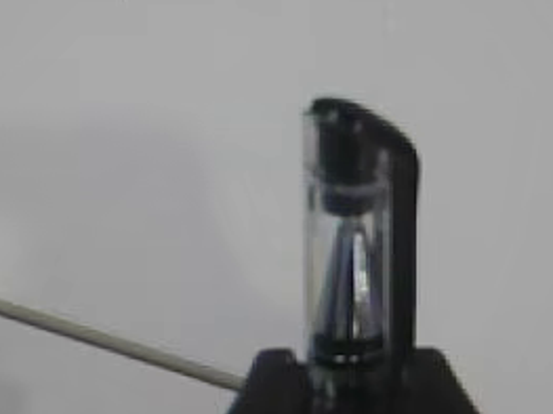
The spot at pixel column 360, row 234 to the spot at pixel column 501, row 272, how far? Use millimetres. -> 303 mm
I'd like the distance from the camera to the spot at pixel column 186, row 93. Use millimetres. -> 439 mm
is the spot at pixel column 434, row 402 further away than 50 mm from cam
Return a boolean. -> true
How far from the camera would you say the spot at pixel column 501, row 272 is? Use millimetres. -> 397 mm
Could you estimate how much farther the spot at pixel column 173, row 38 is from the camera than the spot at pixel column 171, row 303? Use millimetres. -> 76 mm
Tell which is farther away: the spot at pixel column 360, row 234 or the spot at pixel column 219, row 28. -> the spot at pixel column 219, row 28
